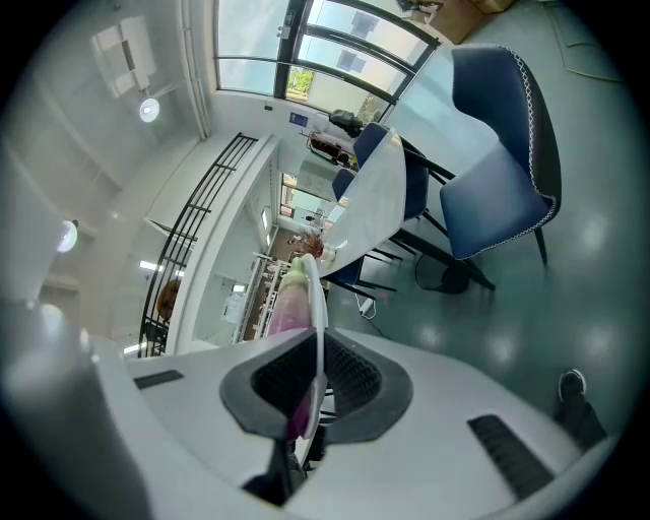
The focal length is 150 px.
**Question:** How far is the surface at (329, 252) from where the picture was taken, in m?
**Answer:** 0.89

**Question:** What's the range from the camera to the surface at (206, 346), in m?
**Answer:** 2.24

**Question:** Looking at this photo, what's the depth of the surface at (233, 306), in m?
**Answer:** 2.57

